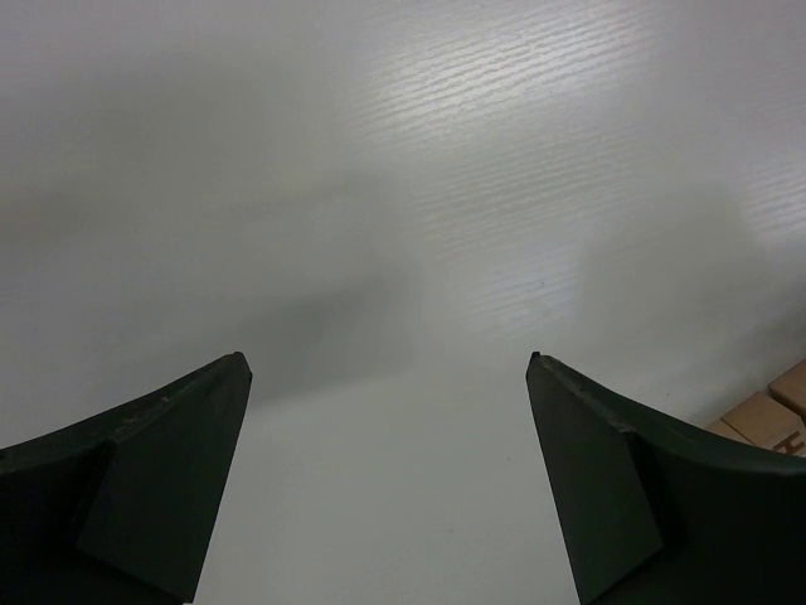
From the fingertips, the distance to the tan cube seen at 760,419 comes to 10.6 inches.
